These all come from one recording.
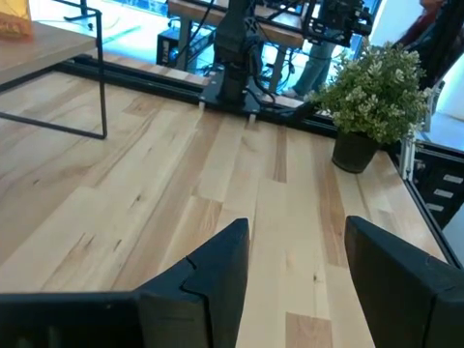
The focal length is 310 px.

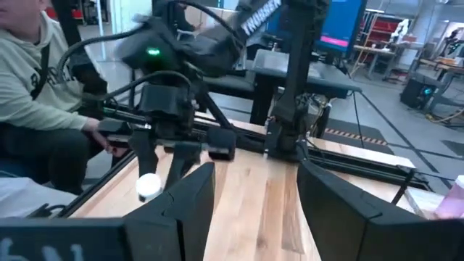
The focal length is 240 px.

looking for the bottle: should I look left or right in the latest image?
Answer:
Right.
